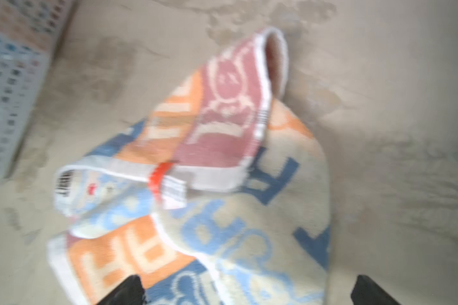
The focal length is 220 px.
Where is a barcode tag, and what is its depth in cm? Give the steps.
Position in the image: (172, 186)
Edges: (173, 177), (173, 209)
Apparent span = 209 − 177 = 32 px
Actual span ≈ 2.0 cm
Distance = focal length × actual span / apparent span = 220 × 2.0 / 32 = 13.8 cm
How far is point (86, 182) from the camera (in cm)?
22.9
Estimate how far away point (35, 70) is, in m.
0.269
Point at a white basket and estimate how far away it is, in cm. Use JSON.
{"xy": [5, 15], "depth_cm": 22.8}
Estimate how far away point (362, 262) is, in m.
0.151
